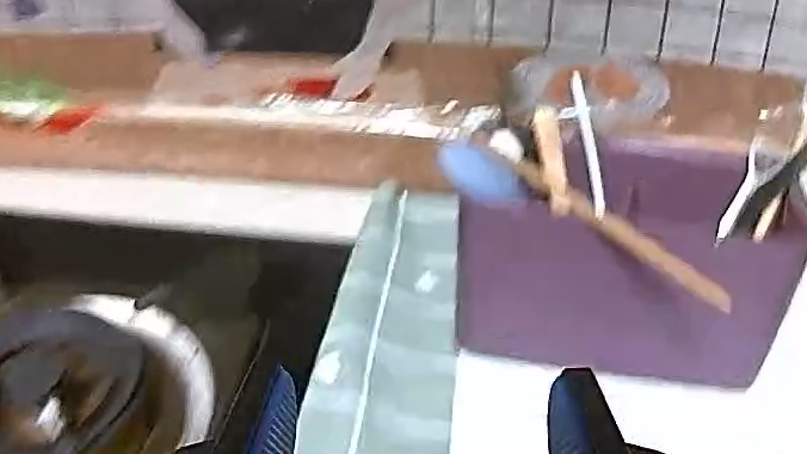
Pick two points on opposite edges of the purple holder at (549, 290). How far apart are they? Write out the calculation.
Real size ≈ 13.0 cm
Edge pixels: (620, 373), (649, 143)
Apparent size = √((649 − 620)² + (373 − 143)²) = 232 px
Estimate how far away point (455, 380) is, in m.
0.39
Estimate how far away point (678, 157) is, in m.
0.40
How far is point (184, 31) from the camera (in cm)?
52.0
